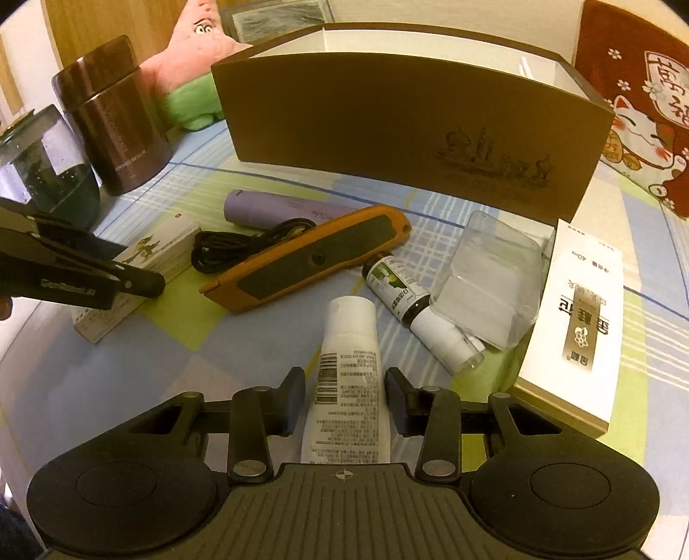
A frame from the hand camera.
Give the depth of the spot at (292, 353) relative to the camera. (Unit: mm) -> 183 millimetres
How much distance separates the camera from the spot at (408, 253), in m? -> 0.221 metres
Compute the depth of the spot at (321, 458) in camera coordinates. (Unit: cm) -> 10.6 centimetres
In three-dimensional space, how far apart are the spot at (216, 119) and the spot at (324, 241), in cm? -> 35.3 centimetres
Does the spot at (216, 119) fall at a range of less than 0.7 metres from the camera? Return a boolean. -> true
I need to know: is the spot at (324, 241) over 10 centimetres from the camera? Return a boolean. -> true
